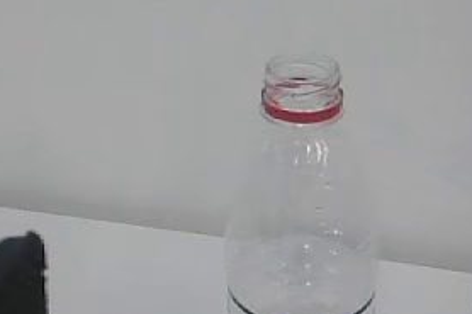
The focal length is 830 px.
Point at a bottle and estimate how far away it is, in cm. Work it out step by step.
Pixel: (301, 231)
Edge pixels: (230, 291), (374, 291)
Apparent size = 374 - 230 = 144 px
Real size ≈ 5.8 cm
Depth = focal length · real size / apparent size = 830 · 5.8 / 144 = 33.4 cm
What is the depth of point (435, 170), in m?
0.56
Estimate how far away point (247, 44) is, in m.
0.55
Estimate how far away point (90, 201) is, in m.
0.64
